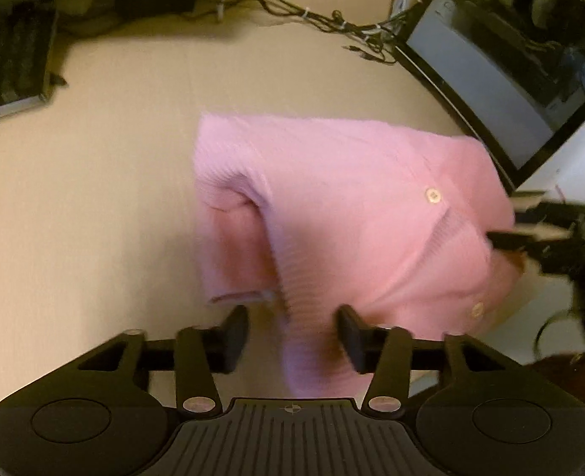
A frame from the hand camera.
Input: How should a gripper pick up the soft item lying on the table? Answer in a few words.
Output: Pinch a raised fold and lift gently.
Input: Point (404,405) from point (132,277), distance? (in mm) Roughly is fine.
Output: 135 mm.
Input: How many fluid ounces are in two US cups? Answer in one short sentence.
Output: Two US cups hold 16 US fluid ounces.
Input: Measure the straight-line distance from the light wooden desk at (80,220) to the point at (522,56). (in mm) Roughly is fine.
Output: 545 mm.
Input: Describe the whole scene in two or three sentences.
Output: A crumpled pink cloth with small yellowish marks lies on a light tan tabletop, partly near its edge. Black gripper parts fill the bottom of the view, and another dark mechanical part reaches in from the right. Dark cables and a dark-edged flat object are near the top.
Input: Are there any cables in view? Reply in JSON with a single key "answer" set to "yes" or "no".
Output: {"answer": "yes"}
